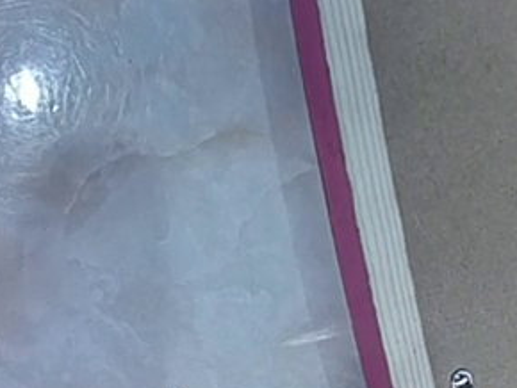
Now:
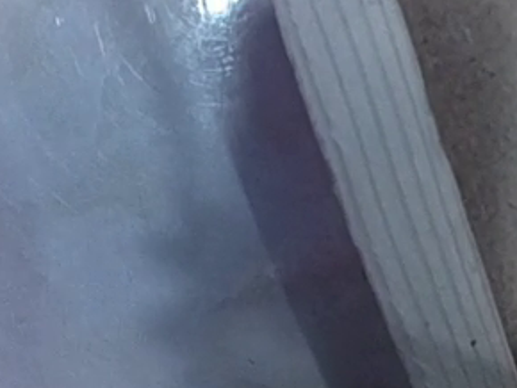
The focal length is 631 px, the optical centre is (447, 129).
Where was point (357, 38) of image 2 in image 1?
[381, 220]
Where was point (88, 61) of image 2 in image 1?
[233, 212]
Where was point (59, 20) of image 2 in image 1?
[220, 189]
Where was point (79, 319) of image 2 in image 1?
[206, 347]
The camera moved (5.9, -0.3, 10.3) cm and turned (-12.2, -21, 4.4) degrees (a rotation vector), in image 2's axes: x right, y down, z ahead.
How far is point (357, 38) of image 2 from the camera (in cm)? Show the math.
In image 1: (381, 220)
Lens distortion: small
With the camera's turn undone = (381, 220) rotated by (12.2, 21, -4.4) degrees = (619, 80)
Disparity in x = 619 − 357 = 262 px
Pixels from centre = 619 − 447 = 172 px
Depth = (focal length × move right − pixels from centre × move ahead) / disparity = (631 × 5.9 − 172 × 10.3) / 262 = (3722.9 − 1771.6) / 262 = 1951.3 / 262 = 7.4 cm
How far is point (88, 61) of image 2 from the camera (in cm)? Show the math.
In image 1: (233, 212)
Lens distortion: too large to triangulate
Depth by eye ≈ 8.2 cm
